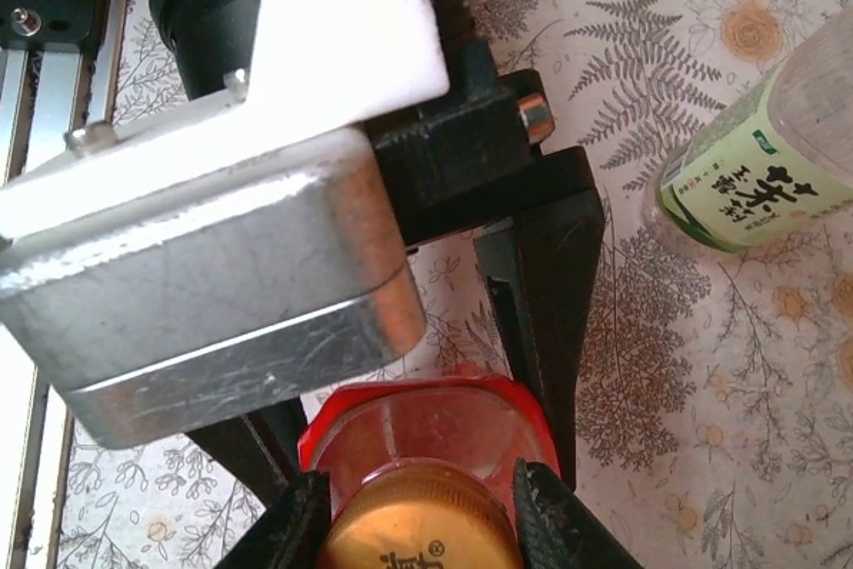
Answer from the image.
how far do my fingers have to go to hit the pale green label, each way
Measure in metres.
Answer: Right: 0.141 meters, up: 0.010 meters, forward: 0.168 meters.
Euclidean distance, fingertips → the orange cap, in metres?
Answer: 0.019 meters.
